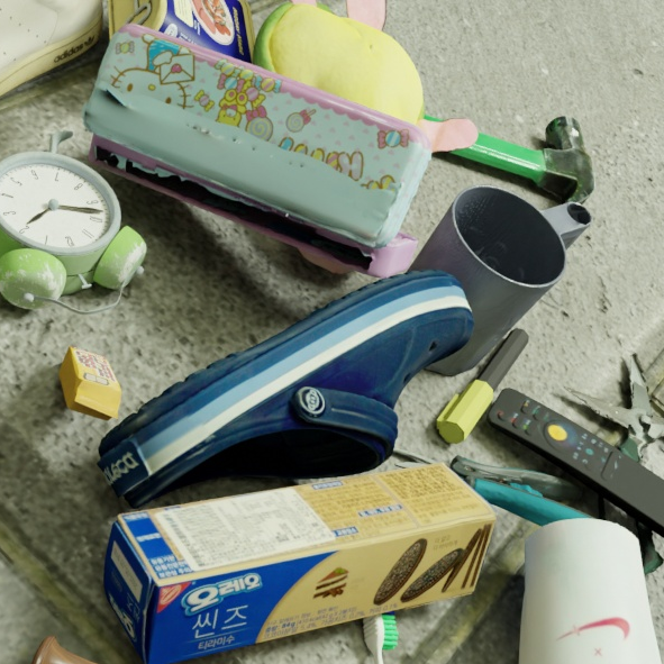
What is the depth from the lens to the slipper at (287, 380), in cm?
58.1
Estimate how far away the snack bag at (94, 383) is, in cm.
54.7
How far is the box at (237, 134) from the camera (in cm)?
62.6
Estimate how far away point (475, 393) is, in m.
0.70
